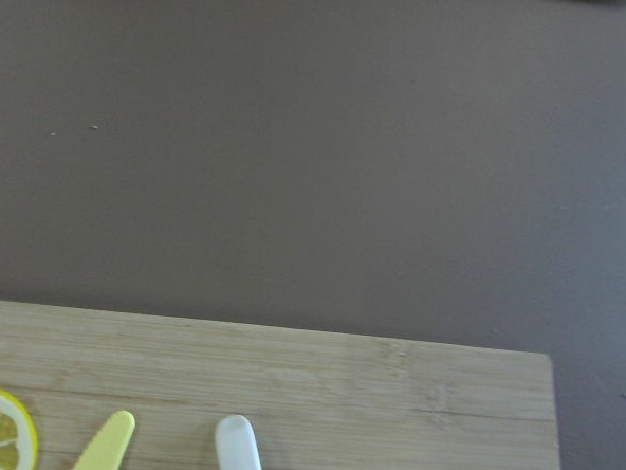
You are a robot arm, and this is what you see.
the point at (455,263) depth estimate: 26.8 centimeters
farther from camera (the point at (41,43) vs the point at (442,445)): the point at (41,43)
d(the point at (537,463), the point at (209,185)): 21.0 centimeters
less depth (the point at (209,185) vs the point at (537,463)): the point at (537,463)
